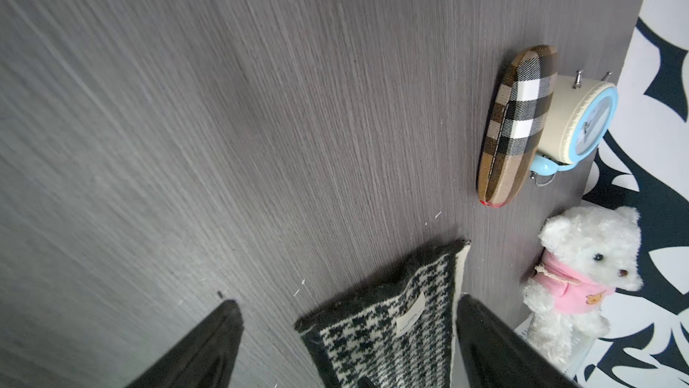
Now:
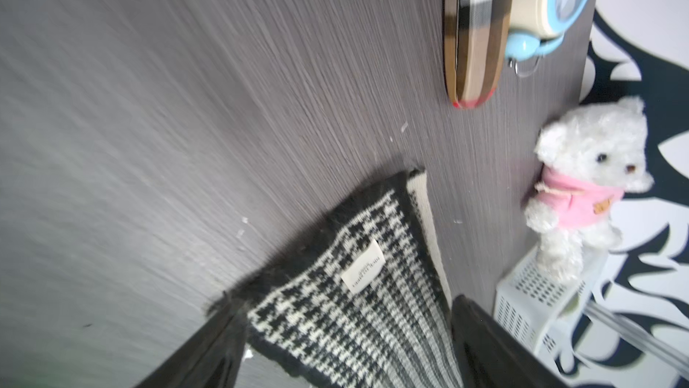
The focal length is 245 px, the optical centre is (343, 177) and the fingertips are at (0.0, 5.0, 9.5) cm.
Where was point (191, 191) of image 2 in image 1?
[273, 258]
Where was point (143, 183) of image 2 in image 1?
[243, 251]
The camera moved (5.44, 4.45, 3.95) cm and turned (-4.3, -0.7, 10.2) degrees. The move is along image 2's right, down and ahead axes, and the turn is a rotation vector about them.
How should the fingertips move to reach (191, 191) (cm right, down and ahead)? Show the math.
Same point in image 1: (273, 258)
Lens distortion: small
With the camera's turn undone = (273, 258) rotated by (4.3, 0.7, -10.2) degrees = (291, 248)
Parallax in x = 291 - 191 = 100 px
Pixels from centre = 291 - 343 = -52 px
Depth = (focal length * move right - pixels from centre * move ahead) / parallax = (245 * 5.44 - (-52) * 3.95) / 100 = (1332.8 - (-205.4)) / 100 = 1538.2 / 100 = 15.4 cm
Right of the camera = (x - centre x) * depth / focal length = (191 - 343) * 15.4 / 245 = -9.6 cm
Down from the camera = (y - centre y) * depth / focal length = (191 - 177) * 15.4 / 245 = 0.9 cm
Offset = (right, down, depth) - fingertips = (-9.6, 0.9, 15.4) - (0.0, 5.0, 9.5) = (-9.6, -4.1, 5.9) cm
Between the fingers? no
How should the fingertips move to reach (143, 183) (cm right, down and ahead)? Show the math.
Same point in image 1: (243, 251)
Lens distortion: small
With the camera's turn undone = (243, 251) rotated by (4.3, 0.7, -10.2) degrees = (261, 247)
Parallax in x = 261 - 143 = 118 px
Pixels from centre = 261 - 343 = -82 px
Depth = (focal length * move right - pixels from centre * move ahead) / parallax = (245 * 5.44 - (-82) * 3.95) / 118 = (1332.8 - (-323.9)) / 118 = 1656.7 / 118 = 14.0 cm
Right of the camera = (x - centre x) * depth / focal length = (143 - 343) * 14.0 / 245 = -11.4 cm
Down from the camera = (y - centre y) * depth / focal length = (183 - 177) * 14.0 / 245 = 0.3 cm
Offset = (right, down, depth) - fingertips = (-11.4, 0.3, 14.0) - (0.0, 5.0, 9.5) = (-11.4, -4.7, 4.5) cm
Between the fingers? no
